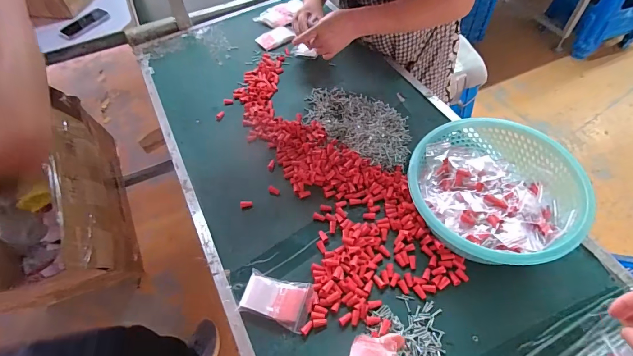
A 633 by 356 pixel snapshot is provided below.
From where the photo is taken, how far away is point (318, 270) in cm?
60.2

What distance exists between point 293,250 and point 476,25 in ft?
6.525

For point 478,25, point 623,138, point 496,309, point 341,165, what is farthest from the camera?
point 478,25

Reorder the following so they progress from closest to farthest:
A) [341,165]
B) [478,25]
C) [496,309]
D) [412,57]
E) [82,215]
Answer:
[496,309], [341,165], [412,57], [82,215], [478,25]

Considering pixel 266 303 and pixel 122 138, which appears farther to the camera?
pixel 122 138

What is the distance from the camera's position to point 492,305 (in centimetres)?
56.1

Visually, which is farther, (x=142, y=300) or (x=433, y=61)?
(x=142, y=300)

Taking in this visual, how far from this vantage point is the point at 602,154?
1646 millimetres

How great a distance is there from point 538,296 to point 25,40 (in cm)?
75.8

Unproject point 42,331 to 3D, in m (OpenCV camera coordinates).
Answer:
(-0.992, 0.556, 1.285)

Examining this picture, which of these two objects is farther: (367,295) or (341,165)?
(341,165)

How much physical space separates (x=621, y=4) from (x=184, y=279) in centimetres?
250.4

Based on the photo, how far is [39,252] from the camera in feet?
4.173

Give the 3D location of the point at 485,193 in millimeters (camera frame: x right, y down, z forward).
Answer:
(283, 27, 595)

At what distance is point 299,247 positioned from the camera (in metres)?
0.642

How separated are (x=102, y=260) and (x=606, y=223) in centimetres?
189.5

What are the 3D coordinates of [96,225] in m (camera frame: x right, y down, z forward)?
(-0.689, 0.149, 1.109)

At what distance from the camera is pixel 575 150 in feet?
5.438

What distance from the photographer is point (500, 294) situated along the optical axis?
568mm

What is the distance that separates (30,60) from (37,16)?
101.4cm

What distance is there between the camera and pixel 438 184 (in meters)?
0.620

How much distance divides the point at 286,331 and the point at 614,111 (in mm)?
2042

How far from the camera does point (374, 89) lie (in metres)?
0.863
